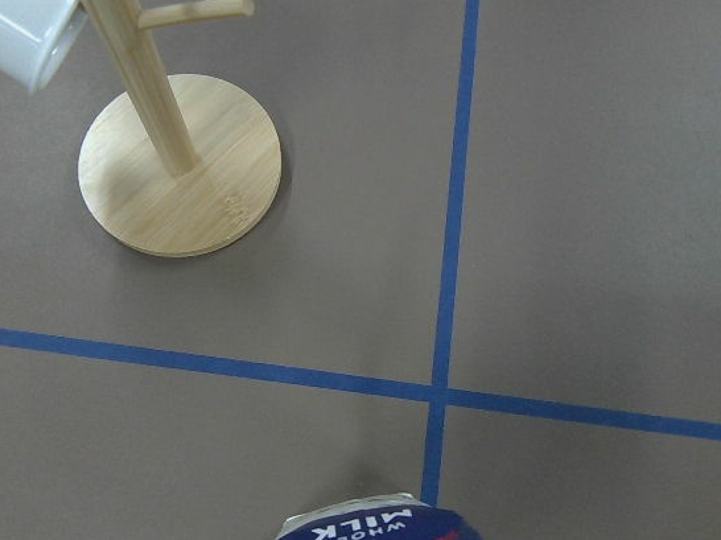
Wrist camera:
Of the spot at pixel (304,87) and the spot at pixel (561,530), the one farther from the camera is the spot at pixel (304,87).
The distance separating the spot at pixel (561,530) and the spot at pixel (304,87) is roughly 0.327 meters.
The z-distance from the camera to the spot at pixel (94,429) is 0.352 meters.
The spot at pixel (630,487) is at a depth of 0.358 meters.
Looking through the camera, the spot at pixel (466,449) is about 0.360 meters away.
